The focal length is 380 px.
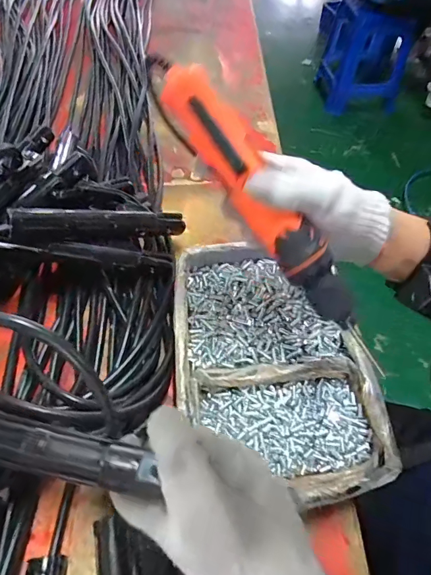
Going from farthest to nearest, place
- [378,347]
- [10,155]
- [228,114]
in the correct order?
[378,347]
[228,114]
[10,155]

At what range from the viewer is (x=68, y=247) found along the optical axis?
1.315 ft

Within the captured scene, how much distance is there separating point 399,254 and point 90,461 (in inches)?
11.24

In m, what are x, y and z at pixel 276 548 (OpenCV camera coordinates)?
(0.036, 0.152, 0.226)

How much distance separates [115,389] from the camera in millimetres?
353

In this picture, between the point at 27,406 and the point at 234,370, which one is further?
the point at 234,370

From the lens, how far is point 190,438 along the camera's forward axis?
0.808 feet

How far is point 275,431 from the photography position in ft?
1.120

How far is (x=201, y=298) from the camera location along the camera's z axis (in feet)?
1.361

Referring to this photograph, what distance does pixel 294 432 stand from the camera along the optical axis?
1.123 feet

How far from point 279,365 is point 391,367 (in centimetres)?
101.8

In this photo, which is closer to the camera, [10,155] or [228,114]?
[10,155]

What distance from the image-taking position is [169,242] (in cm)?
50.1

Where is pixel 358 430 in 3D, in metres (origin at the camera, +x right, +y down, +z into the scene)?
(0.128, 0.127, 0.342)

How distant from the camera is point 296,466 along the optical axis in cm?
32.6

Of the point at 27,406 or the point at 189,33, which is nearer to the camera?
the point at 27,406

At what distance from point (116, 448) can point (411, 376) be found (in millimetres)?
1171

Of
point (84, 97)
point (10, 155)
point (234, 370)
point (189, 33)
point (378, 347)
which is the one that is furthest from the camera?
point (378, 347)

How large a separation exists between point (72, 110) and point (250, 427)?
0.648m

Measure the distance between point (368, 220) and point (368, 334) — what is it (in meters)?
1.051

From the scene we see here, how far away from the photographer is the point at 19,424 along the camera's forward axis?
266mm

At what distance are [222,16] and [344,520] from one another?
1.066 m

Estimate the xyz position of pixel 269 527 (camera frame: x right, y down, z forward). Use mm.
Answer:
(33, 144, 233)
